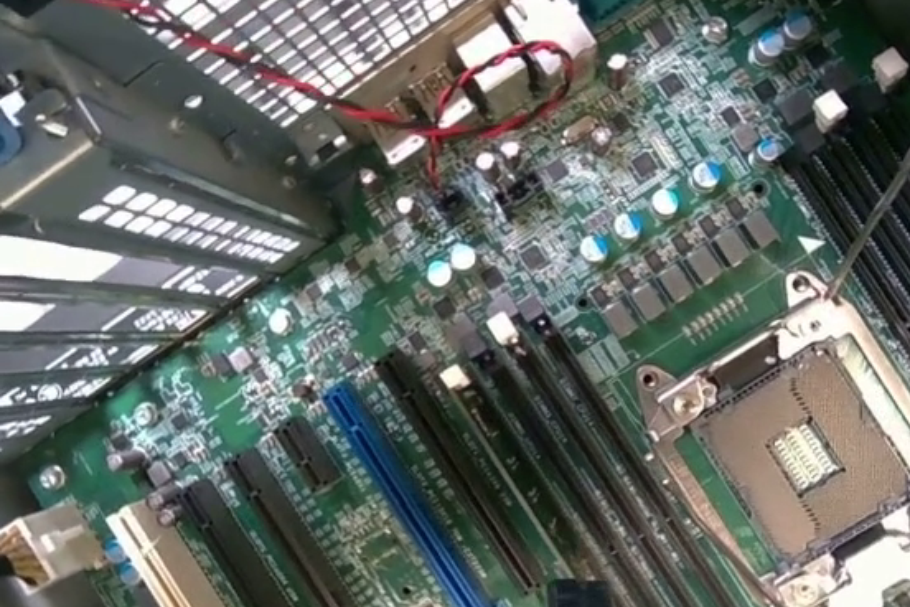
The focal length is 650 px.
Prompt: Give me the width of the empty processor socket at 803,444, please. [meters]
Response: 0.048 m.

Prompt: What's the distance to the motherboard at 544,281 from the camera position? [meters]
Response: 0.213 m.

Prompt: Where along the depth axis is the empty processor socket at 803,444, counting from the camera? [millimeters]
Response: 208 mm.

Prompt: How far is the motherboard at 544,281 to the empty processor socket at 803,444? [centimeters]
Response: 9.9 cm.

